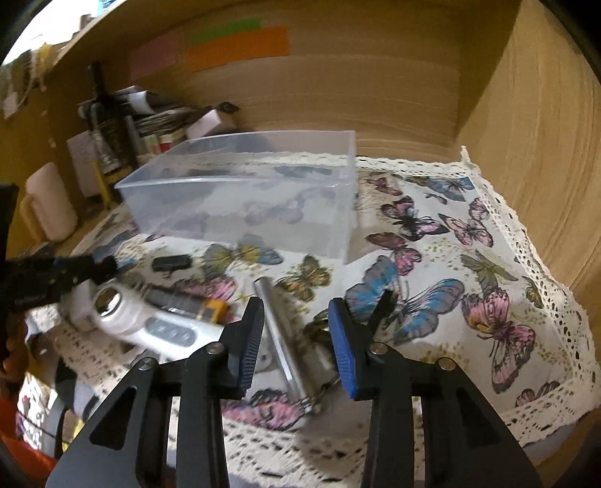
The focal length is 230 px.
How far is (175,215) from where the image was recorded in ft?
0.704

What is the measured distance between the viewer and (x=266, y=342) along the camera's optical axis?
144 mm

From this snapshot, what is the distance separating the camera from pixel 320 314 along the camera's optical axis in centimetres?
16.1

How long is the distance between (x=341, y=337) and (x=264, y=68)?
0.445m

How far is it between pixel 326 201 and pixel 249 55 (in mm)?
368

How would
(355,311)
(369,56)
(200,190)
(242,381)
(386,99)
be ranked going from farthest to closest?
(386,99) → (369,56) → (200,190) → (355,311) → (242,381)

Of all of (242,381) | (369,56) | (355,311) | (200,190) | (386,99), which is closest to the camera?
(242,381)

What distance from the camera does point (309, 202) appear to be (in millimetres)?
170

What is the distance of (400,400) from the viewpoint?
49 mm

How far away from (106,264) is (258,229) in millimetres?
174

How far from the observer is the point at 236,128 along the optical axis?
0.410 meters

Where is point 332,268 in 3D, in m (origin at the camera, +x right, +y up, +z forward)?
(0.032, -0.016, 0.194)

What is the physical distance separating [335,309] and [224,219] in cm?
14.2

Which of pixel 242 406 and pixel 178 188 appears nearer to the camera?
pixel 242 406

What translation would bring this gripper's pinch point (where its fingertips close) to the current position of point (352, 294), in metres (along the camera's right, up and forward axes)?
(0.043, 0.002, 0.043)

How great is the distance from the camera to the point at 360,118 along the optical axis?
36.4cm

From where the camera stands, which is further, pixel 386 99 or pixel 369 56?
pixel 386 99

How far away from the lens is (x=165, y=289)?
16.8cm

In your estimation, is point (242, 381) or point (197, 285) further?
point (197, 285)

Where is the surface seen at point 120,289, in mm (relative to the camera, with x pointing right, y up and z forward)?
(-134, -31, 140)

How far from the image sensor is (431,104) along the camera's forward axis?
1.008ft

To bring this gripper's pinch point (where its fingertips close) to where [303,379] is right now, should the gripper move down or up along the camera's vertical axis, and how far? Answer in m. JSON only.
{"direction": "down", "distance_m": 0.039}

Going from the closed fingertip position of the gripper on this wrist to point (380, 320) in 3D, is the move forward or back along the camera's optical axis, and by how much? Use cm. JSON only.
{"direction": "forward", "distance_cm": 2.1}

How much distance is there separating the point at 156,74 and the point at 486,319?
668 millimetres

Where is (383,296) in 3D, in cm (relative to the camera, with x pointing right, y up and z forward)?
(6.7, -3.6, 16.5)

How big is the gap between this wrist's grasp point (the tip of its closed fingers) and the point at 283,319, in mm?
25

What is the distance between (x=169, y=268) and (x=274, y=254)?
10.5 cm
